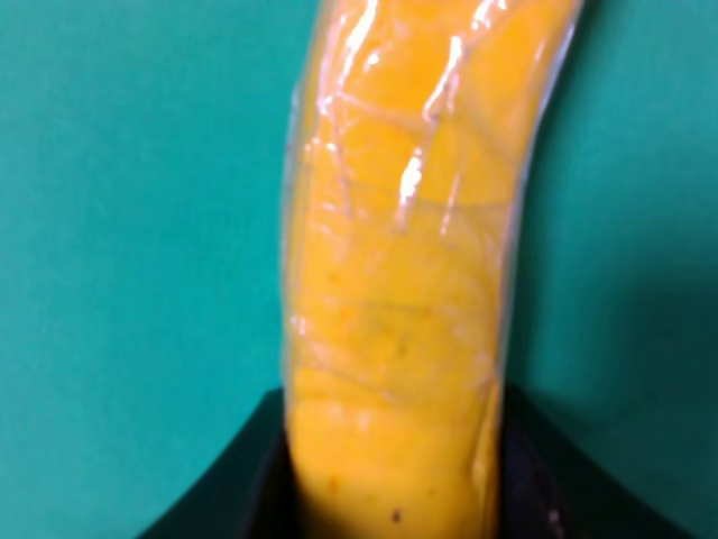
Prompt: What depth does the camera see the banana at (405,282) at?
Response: 9.2 cm.

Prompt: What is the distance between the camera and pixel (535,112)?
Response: 9.7 cm.

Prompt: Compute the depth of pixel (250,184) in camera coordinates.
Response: 11.0 cm.

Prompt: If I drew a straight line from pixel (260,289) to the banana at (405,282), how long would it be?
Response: 3.0 cm.

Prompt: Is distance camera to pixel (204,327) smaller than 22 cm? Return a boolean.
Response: True

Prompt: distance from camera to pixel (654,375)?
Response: 11.1 cm.

